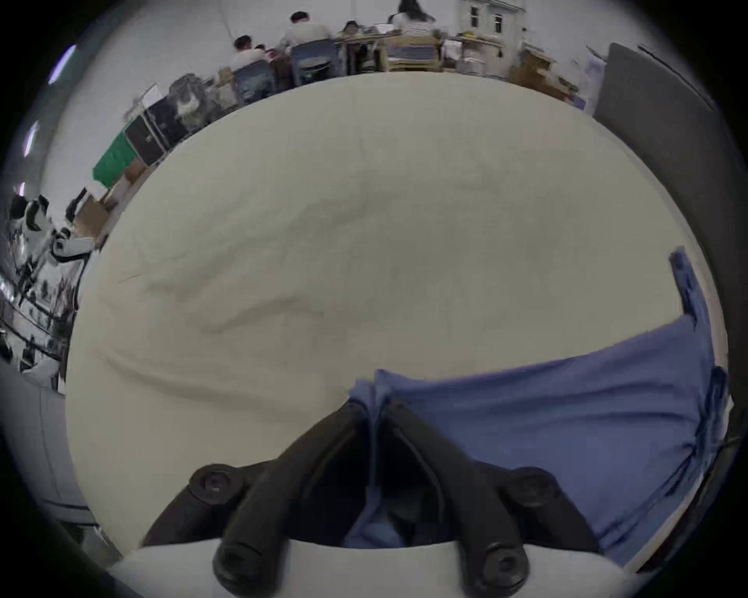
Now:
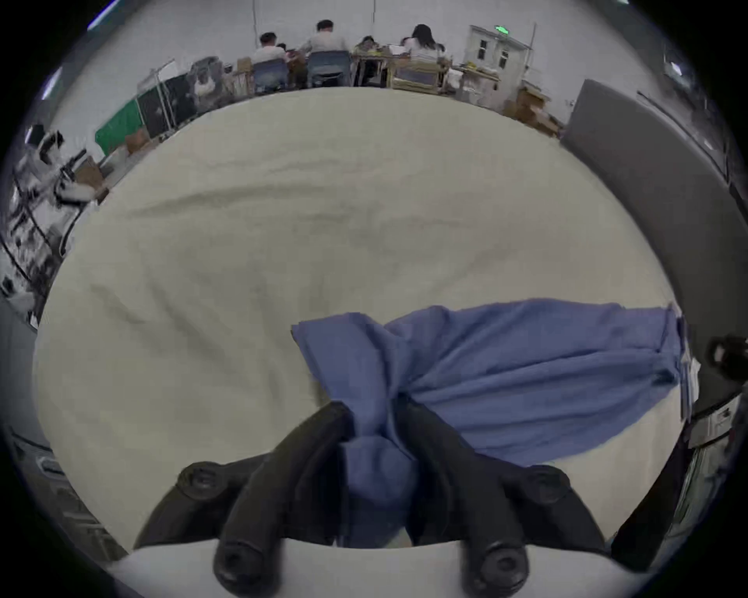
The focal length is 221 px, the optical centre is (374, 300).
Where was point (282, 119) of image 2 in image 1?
[242, 155]
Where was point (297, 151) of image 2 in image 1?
[246, 251]
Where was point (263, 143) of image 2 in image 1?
[207, 223]
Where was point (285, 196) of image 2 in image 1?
[239, 417]
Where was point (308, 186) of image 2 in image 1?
[269, 390]
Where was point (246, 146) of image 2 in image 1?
[189, 230]
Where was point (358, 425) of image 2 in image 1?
moved
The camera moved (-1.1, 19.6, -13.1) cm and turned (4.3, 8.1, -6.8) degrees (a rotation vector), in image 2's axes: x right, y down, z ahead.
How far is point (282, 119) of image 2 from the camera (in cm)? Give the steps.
Same point in image 1: (242, 155)
Lens distortion: too large to triangulate
Depth by eye ≈ 41.1 cm
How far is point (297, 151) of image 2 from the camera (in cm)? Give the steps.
Same point in image 1: (246, 251)
Lens distortion: too large to triangulate
Depth by eye ≈ 29.5 cm
